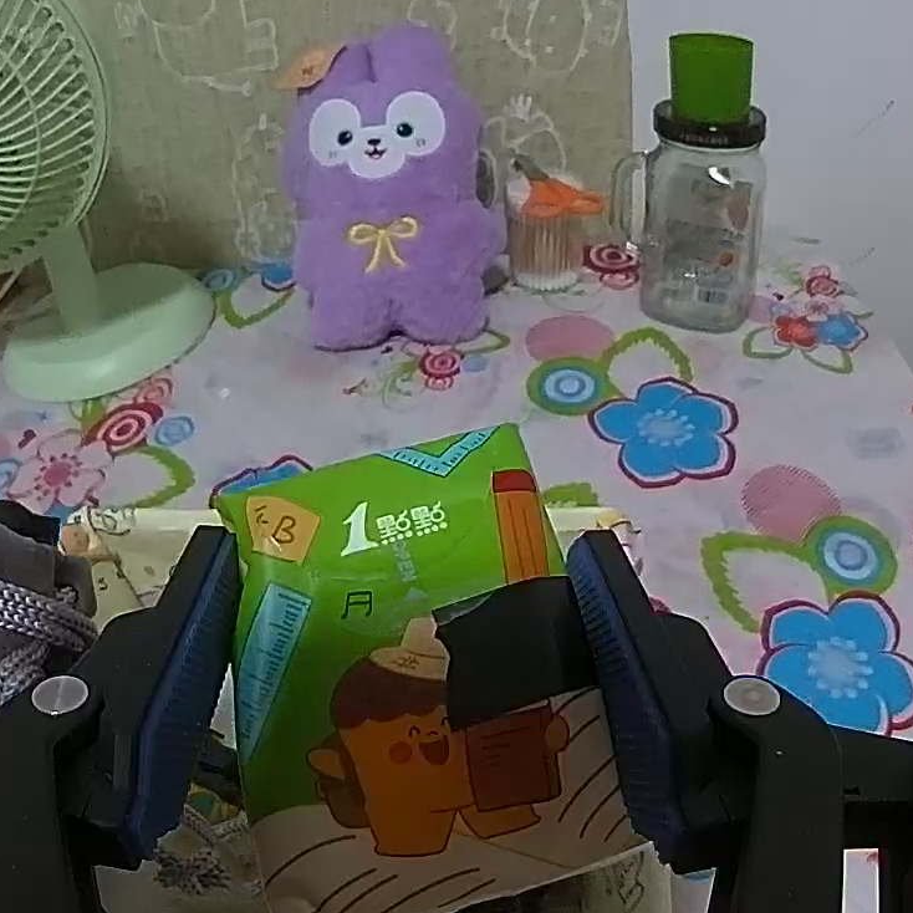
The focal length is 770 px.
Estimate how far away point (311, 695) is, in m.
0.094
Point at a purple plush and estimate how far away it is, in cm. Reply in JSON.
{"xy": [393, 250], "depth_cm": 47.6}
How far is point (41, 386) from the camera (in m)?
0.503
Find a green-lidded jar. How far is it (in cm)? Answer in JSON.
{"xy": [690, 199], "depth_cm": 43.4}
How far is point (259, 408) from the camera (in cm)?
46.8
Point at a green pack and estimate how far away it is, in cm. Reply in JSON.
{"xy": [380, 811], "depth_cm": 8.3}
